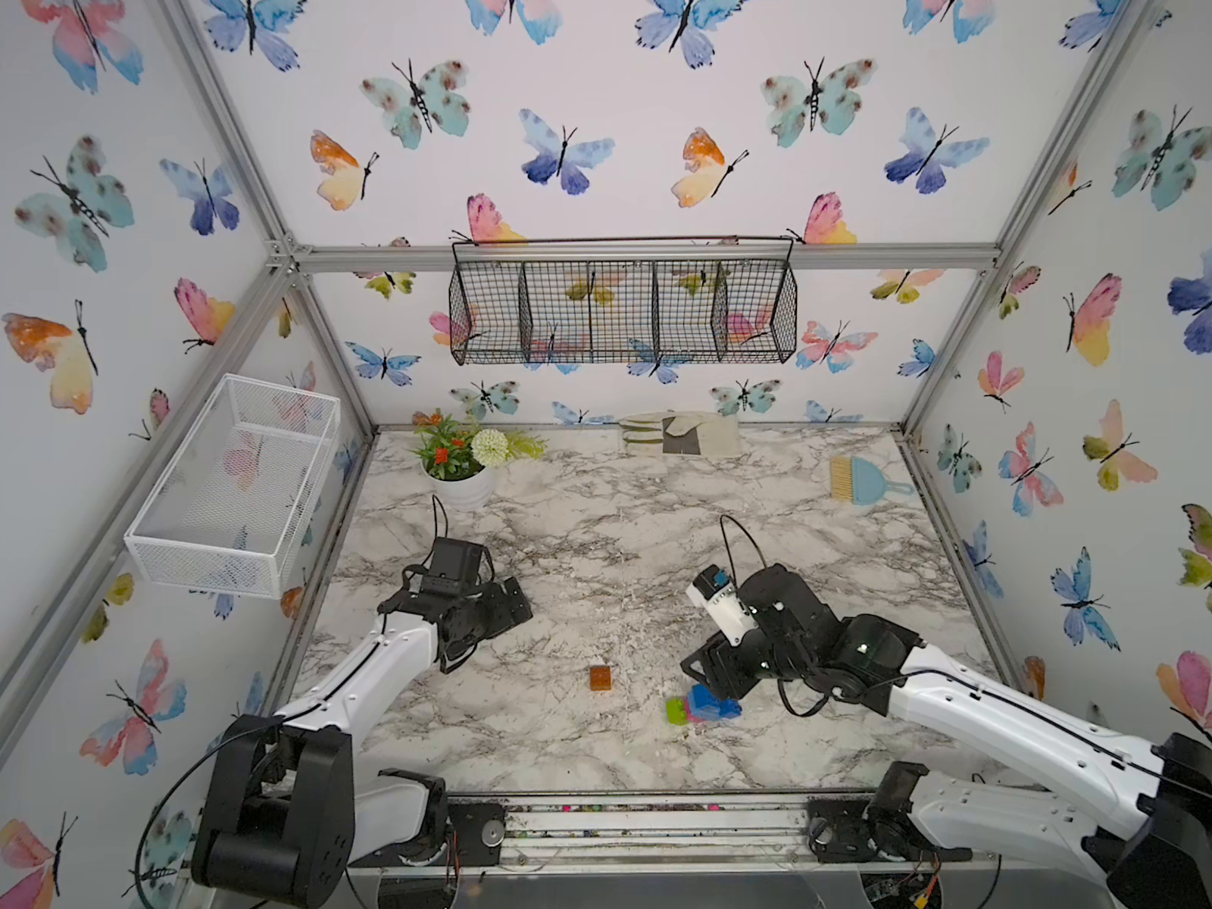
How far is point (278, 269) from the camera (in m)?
0.917
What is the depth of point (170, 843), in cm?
72.0
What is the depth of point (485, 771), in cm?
81.4
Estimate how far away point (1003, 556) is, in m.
1.022
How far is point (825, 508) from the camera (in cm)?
110.4
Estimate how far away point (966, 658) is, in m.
0.912
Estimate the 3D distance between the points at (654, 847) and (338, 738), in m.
0.499
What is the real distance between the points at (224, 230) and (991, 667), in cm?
135.1
